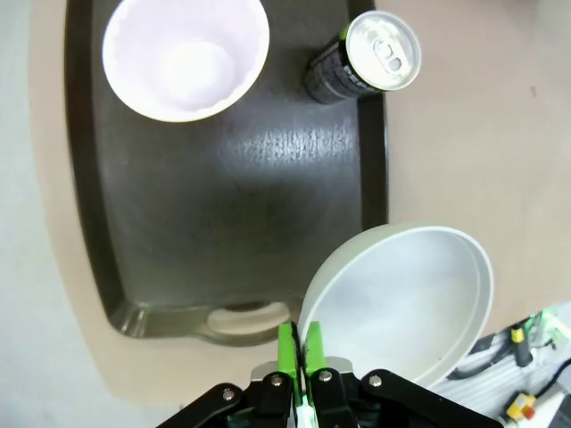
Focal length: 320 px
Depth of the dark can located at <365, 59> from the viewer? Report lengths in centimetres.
17.9cm
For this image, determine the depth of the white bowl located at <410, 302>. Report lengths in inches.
6.5in
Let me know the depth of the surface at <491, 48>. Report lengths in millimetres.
310mm
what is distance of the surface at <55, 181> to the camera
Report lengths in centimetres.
26.0cm
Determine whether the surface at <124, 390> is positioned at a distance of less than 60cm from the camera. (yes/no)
yes
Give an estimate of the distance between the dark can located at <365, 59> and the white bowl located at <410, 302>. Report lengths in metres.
0.147m
